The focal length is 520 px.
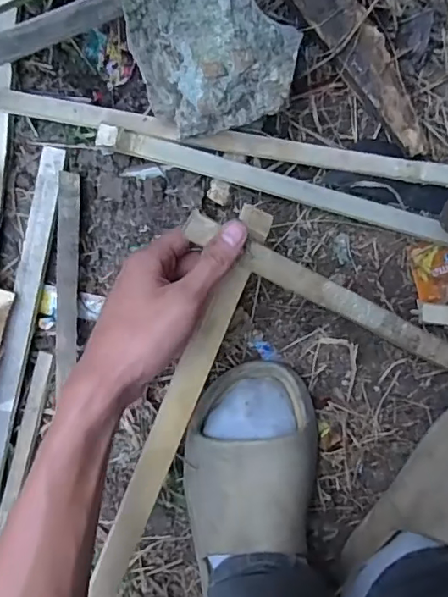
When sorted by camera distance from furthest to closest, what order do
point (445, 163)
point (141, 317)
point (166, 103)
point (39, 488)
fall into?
1. point (445, 163)
2. point (166, 103)
3. point (141, 317)
4. point (39, 488)

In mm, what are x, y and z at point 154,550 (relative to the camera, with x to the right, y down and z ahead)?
(-66, 241, 512)

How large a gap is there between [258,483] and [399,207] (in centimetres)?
25.3

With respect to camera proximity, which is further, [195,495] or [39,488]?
[195,495]

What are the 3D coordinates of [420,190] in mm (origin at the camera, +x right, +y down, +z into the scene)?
(163, -90, 426)

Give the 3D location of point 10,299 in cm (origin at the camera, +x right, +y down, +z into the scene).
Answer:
(-17.3, 0.0, 43.7)

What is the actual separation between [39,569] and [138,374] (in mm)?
114

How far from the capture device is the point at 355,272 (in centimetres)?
44.4

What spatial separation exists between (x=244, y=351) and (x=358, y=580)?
22.6 centimetres

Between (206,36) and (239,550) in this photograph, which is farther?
(239,550)

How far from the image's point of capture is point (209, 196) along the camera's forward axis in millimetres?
430

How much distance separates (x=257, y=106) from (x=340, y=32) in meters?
0.091

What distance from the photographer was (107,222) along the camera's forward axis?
442 mm

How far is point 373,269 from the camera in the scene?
44.4 centimetres

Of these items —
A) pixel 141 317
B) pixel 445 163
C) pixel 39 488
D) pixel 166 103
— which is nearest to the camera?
pixel 39 488

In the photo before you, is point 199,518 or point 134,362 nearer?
point 134,362

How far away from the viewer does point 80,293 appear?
1.477 feet

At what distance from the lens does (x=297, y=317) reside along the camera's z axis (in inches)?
17.83

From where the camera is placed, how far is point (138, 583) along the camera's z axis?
0.520m

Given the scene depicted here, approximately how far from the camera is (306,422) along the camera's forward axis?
1.448 feet

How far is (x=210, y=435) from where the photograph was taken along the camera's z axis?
44.1cm

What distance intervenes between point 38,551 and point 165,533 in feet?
0.772

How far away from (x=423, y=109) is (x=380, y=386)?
23.8 cm
